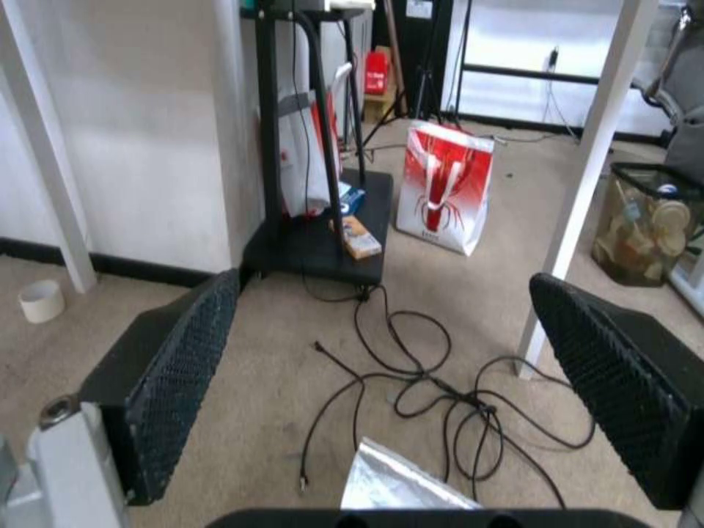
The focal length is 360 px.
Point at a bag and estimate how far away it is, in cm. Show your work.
Location: (444, 204)
Edge pixels: (403, 183), (488, 194)
Size in the image = sqrt((488 - 403)^2 + (194 - 183)^2) = 86 px
True size ≈ 29.7 cm
Distance from the camera = focal length * true size / size in the image = 360 * 29.7 / 86 = 124.3 cm
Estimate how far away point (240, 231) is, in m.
1.046
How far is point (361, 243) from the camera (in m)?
1.097
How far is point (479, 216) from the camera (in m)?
1.274
